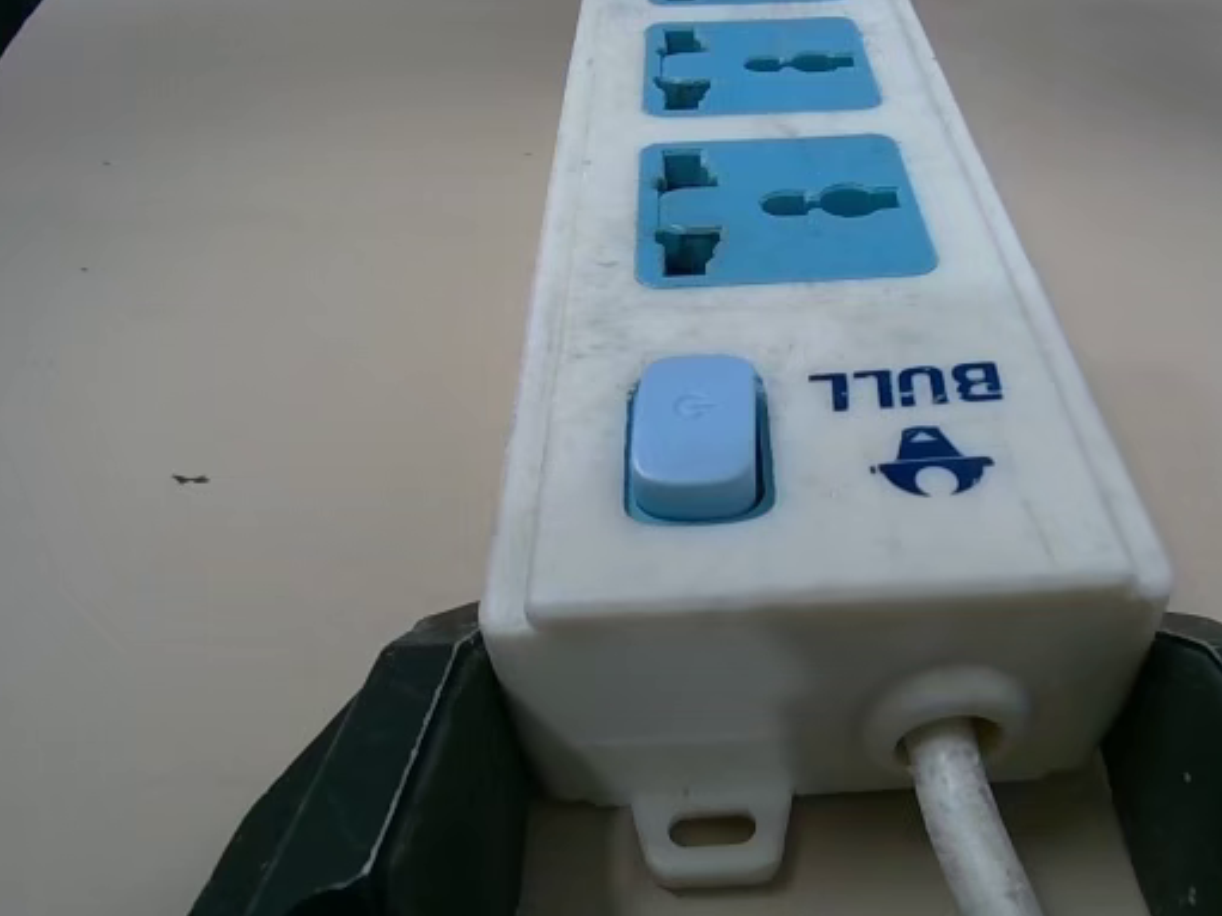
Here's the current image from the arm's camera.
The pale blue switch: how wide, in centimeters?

1.0 centimetres.

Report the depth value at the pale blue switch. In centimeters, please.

7.6 centimetres.

